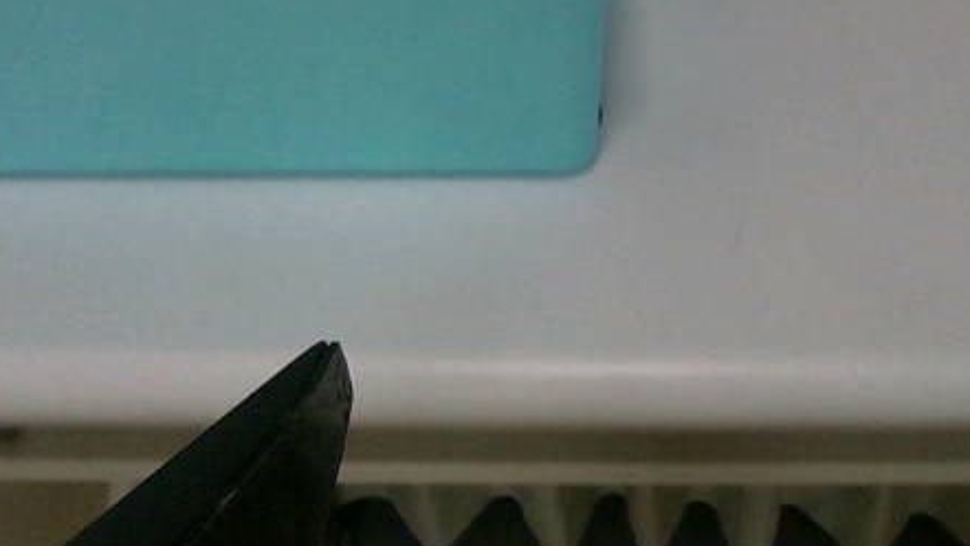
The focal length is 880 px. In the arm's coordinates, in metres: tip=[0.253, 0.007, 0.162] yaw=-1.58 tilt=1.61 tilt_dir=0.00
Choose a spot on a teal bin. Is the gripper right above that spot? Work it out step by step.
Teal bin: at (355, 9)
Spot straight below the gripper: below the picture
Error right in the picture ≈ -0.092 m
Error up in the picture ≈ 0.196 m
Picture right, in the arm's axes = (cos(yaw), sin(yaw)) = (cos(-1.58), sin(-1.58)) = (-0.009, -1.000)
Picture up, in the arm's axes = (-sin(yaw), cos(yaw)) = (1.000, -0.009)
Move = error right × picture right + error up × picture up = -0.092 × (-0.009, -1.000) + 0.196 × (1.000, -0.009) = (0.197, 0.090) m
Goal = tip + move = (0.253, 0.007) + (0.197, 0.090) = (0.450, 0.097) m
Length of the move = √(0.197² + 0.090²) = 0.217 m
Lined up (within 0.02 m)? 0.217 ≥ 0.02, so no
